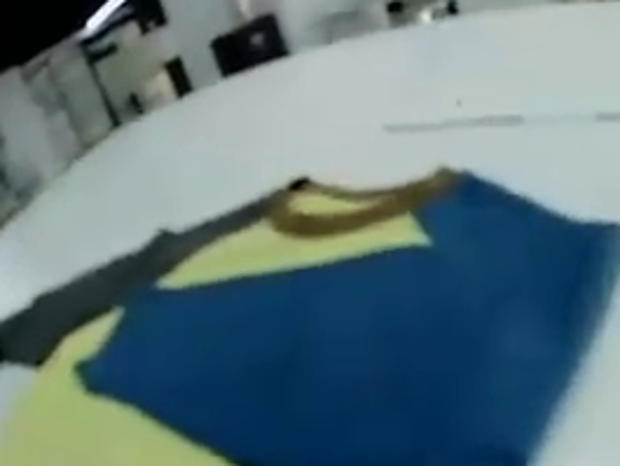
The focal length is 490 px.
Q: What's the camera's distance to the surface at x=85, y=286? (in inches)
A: around 17.3 inches
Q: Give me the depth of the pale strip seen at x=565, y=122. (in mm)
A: around 314 millimeters
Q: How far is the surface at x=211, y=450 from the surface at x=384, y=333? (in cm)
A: around 8.9 centimeters
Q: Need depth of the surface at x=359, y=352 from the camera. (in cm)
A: around 19.4 centimeters
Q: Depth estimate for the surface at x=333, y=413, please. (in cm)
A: around 17.2 centimeters
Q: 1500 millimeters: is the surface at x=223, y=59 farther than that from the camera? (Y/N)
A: Y
